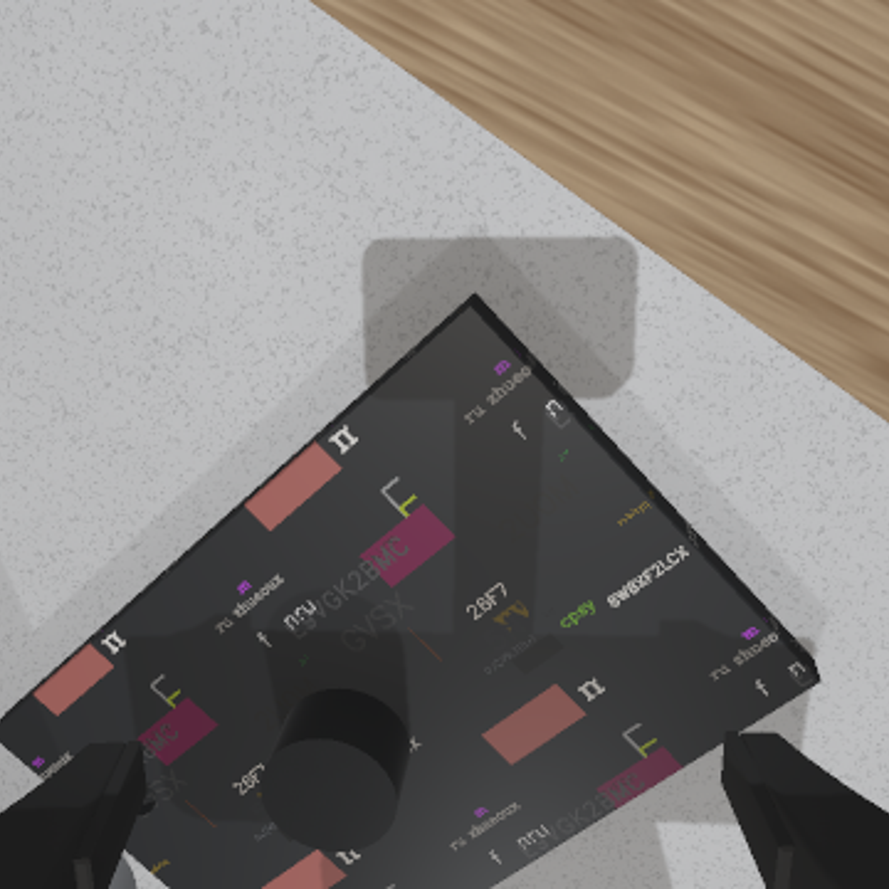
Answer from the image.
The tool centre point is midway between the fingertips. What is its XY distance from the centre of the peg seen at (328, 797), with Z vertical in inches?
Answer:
3.3
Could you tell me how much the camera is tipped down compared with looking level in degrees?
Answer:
67
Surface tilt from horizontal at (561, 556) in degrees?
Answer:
0
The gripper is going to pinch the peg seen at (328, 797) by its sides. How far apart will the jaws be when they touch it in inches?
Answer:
1.4
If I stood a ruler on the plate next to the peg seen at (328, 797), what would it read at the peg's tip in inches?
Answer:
0.8
